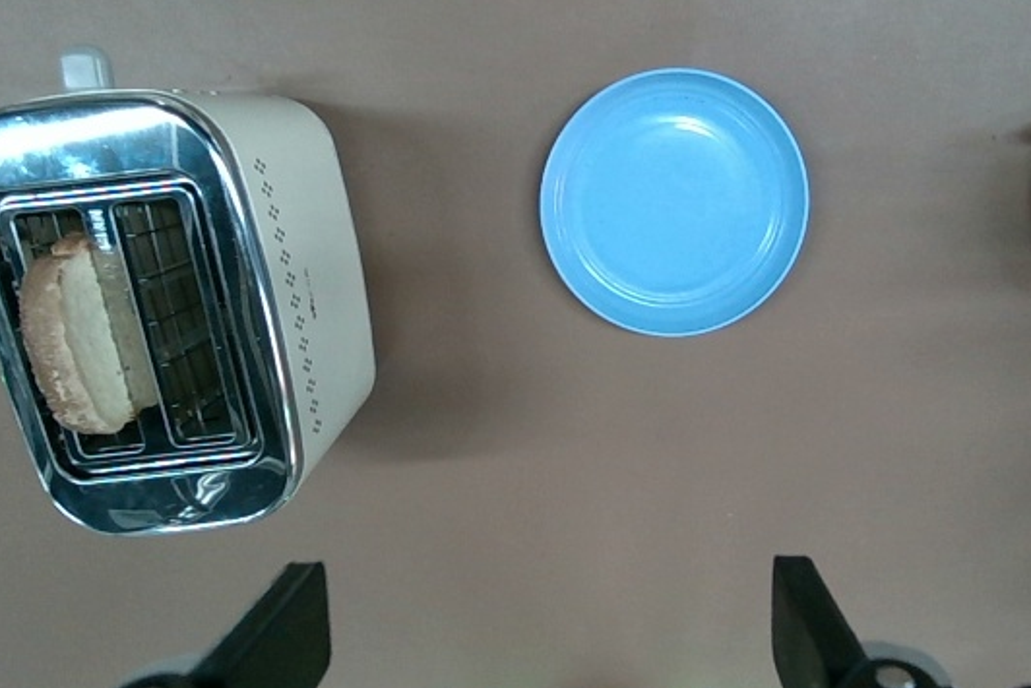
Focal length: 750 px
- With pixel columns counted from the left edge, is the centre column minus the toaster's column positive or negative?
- positive
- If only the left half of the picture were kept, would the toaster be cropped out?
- no
